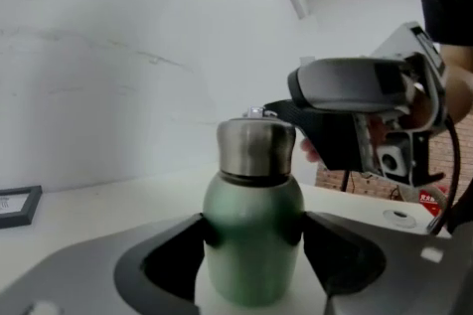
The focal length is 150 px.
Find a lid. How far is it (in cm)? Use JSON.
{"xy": [257, 142], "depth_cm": 8.4}
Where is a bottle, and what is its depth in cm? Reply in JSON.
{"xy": [252, 204], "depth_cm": 8.5}
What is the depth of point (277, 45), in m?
0.86
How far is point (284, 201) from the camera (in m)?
0.09
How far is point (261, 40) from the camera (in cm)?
68.8
